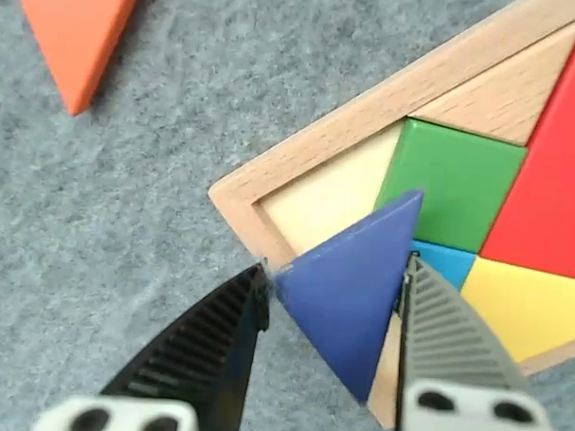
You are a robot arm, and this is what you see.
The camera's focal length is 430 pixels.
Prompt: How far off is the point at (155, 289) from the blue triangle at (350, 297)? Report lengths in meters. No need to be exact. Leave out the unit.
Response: 0.08

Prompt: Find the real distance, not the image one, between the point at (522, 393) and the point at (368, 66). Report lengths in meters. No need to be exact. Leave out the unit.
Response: 0.09

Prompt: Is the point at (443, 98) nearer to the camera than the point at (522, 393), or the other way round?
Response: point at (522, 393)

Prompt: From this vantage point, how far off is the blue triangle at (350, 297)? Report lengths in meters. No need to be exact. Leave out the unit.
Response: 0.12

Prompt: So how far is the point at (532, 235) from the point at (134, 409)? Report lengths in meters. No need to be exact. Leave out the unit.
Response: 0.12

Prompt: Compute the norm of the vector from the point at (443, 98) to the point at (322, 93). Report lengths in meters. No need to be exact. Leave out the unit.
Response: 0.03

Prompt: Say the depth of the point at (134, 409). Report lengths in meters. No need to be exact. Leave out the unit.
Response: 0.07

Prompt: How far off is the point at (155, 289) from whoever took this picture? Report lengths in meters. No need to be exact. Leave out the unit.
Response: 0.16

